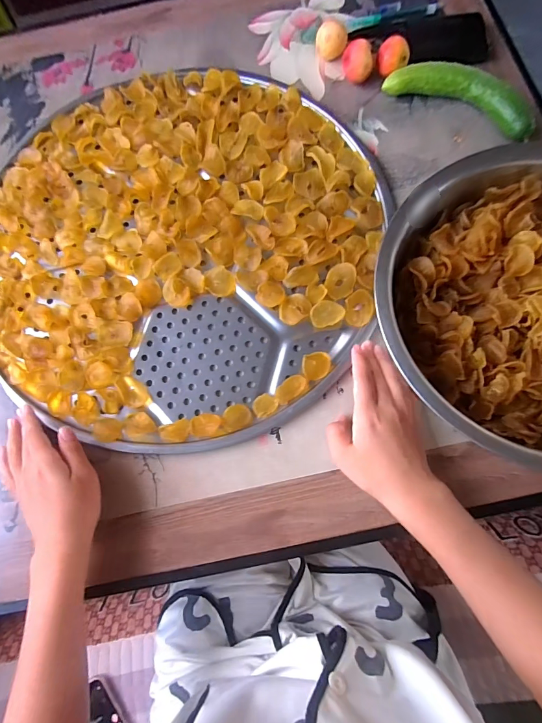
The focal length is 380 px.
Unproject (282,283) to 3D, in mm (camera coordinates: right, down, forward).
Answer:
(11, -88, 446)

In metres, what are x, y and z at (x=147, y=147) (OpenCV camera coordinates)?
(-0.161, -0.271, 0.500)

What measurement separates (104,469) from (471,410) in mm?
370

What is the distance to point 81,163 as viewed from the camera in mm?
501

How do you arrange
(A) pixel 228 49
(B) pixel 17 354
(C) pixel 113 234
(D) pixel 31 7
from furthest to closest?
(D) pixel 31 7 > (A) pixel 228 49 > (C) pixel 113 234 > (B) pixel 17 354

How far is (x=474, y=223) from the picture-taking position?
1.299ft

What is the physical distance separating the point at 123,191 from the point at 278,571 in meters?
0.510

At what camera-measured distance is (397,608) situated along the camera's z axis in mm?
419

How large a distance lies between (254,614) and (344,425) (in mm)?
258

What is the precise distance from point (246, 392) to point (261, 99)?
39.5cm

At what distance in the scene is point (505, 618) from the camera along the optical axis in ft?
0.962

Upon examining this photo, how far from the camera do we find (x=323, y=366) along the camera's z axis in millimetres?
411

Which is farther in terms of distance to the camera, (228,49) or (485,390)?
(228,49)

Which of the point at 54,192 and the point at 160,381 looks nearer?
the point at 160,381

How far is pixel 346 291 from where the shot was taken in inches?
17.39

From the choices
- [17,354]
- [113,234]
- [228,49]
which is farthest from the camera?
[228,49]

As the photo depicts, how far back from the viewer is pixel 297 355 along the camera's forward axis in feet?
1.387

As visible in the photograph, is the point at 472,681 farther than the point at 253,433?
Yes

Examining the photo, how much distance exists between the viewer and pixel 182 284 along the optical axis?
442mm

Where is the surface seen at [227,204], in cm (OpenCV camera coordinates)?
(-5.5, -18.9, 47.6)

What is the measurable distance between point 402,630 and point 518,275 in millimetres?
395

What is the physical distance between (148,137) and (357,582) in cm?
62.1

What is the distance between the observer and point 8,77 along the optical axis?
0.559 metres
